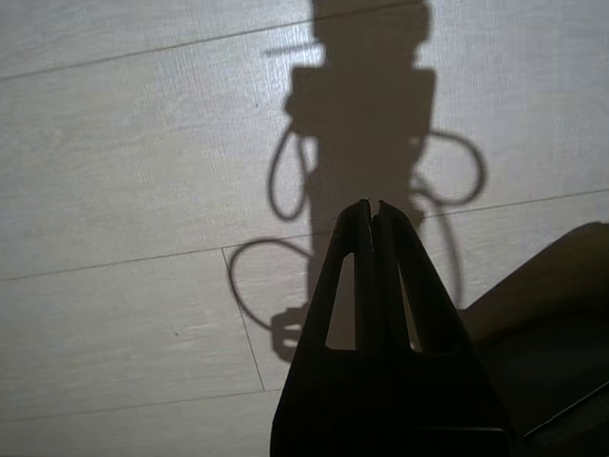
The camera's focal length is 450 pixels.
sensor-to-point (x=97, y=421) distance:
59.3 centimeters
point (x=240, y=367) range from camera:
54.2 centimeters
depth reading for point (x=245, y=265):
48.7 centimeters
how much farther point (x=243, y=247) is than point (x=484, y=72):
8.3 centimeters
depth reading for point (x=93, y=22):
40.6 centimeters
point (x=334, y=63) camera depth:
40.3 centimeters
point-to-point distance point (x=334, y=63)–point (x=93, y=22):
21.3 centimeters
